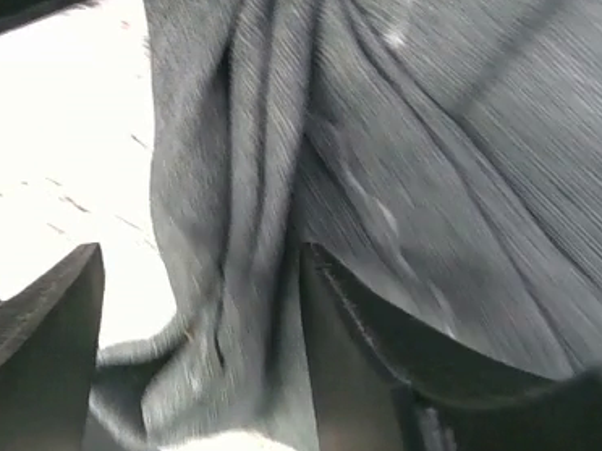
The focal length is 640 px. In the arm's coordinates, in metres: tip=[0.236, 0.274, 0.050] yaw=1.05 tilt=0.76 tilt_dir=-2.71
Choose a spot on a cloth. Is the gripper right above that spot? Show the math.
Cloth: pixel (460, 78)
Going straight down, the gripper lands at: (250, 223)
Gap right in the picture ≈ 0.041 m
Gap up in the picture ≈ 0.042 m
Picture right, in the arm's axes = (cos(yaw), sin(yaw)) = (cos(1.05), sin(1.05)) = (0.498, 0.867)
Picture up, in the arm's axes = (-sin(yaw), cos(yaw)) = (-0.867, 0.498)
Move = gap right × picture right + gap up × picture up = 0.041 × (0.498, 0.867) + 0.042 × (-0.867, 0.498) = (-0.016, 0.056) m
New position = tip + move = (0.236, 0.274) + (-0.016, 0.056) = (0.220, 0.330) m
Distance to move = √((-0.016)² + 0.056²) = 0.058 m
Lined up (within 0.02 m)? 0.058 ≥ 0.02, so no
